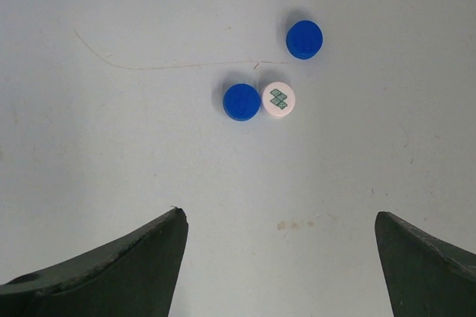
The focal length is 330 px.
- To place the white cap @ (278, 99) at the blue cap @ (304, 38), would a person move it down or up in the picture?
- Up.
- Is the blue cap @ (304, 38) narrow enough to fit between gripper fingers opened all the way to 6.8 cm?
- Yes.
